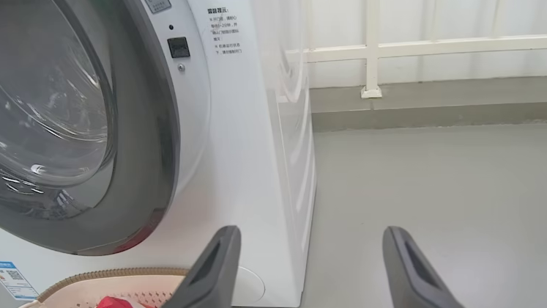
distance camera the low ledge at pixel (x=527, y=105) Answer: 44.9 in
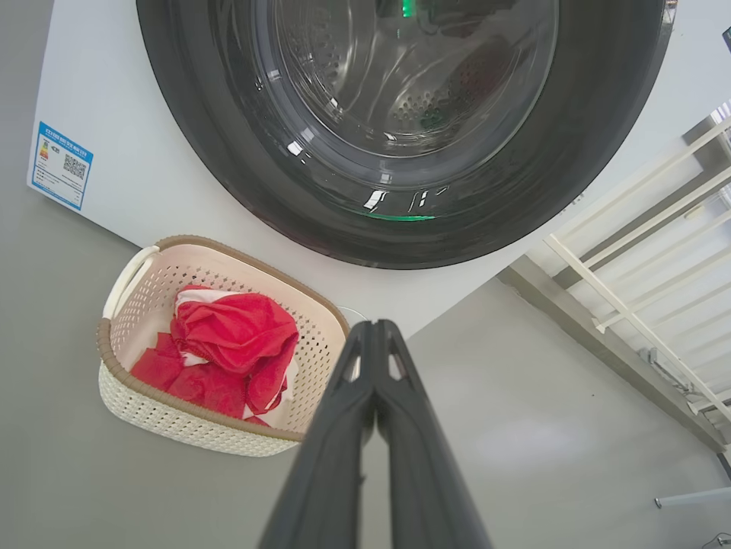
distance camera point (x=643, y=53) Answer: 12.5 in
